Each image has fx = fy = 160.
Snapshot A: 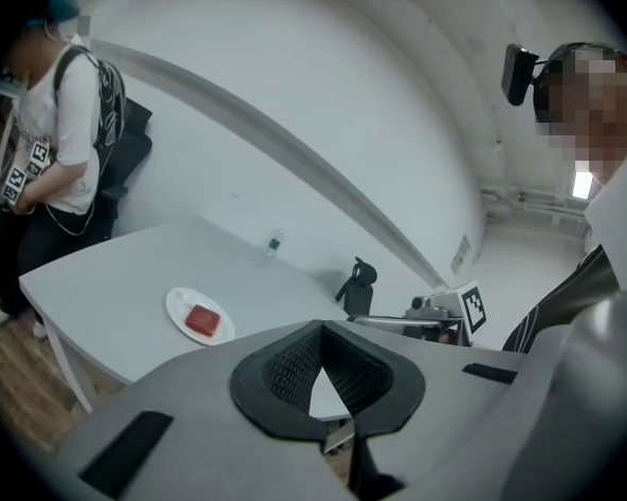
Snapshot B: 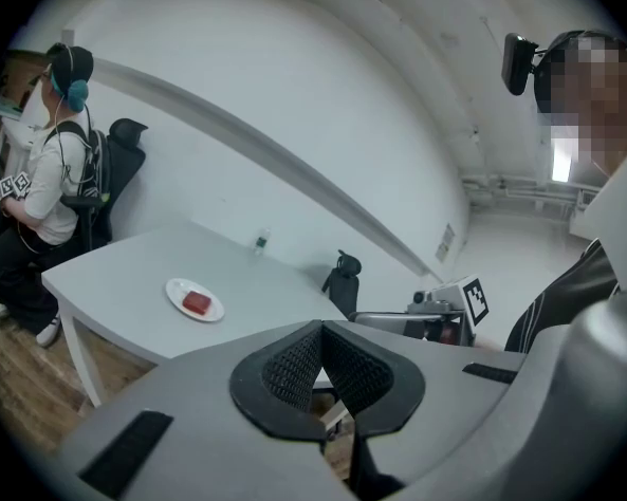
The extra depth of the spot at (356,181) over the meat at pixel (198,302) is 78 cm.
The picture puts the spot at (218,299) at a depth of 41 cm.
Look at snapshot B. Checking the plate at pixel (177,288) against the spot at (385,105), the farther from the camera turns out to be the spot at (385,105).
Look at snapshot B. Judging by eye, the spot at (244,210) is 101 cm from the camera.
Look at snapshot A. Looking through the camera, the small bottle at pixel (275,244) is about 102 cm away.
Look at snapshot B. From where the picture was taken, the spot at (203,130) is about 75 cm away.
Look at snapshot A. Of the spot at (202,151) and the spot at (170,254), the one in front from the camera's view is the spot at (170,254).
